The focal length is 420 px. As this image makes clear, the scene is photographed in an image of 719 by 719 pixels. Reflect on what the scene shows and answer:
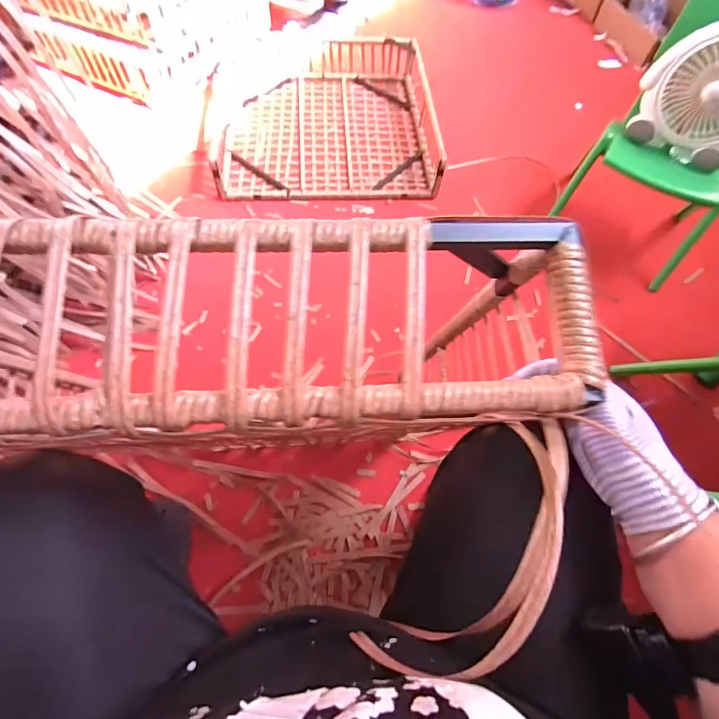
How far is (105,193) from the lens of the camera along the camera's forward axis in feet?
2.750

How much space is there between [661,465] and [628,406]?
42mm

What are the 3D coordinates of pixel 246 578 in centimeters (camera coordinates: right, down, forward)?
(-20.6, 40.0, 76.0)

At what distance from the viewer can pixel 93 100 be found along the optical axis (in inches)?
58.83

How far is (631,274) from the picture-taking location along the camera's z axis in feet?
3.851

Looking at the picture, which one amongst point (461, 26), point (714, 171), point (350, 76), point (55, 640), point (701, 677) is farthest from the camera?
point (461, 26)

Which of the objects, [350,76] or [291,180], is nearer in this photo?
[291,180]

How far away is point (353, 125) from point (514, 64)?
3.160 feet

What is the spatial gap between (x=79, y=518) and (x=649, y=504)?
47.9 centimetres

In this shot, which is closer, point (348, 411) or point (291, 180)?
point (348, 411)

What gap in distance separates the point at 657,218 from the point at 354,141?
3.207 ft

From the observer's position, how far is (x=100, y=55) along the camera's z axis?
1397 millimetres

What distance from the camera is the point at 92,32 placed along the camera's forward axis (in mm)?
1355

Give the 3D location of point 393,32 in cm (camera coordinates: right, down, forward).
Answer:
(14.6, -142.0, 181.2)

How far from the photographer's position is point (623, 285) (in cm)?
116.2

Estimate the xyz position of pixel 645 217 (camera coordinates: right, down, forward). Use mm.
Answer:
(865, -429, 1258)

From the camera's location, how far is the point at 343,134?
1.438 metres

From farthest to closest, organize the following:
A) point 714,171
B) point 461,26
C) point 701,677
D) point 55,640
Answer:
point 461,26 → point 714,171 → point 55,640 → point 701,677

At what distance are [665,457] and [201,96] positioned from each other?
1841mm

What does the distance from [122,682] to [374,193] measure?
1251mm

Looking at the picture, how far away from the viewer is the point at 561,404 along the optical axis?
0.268 m

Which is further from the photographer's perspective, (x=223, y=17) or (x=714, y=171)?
(x=223, y=17)

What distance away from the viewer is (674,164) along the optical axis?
1.026 m
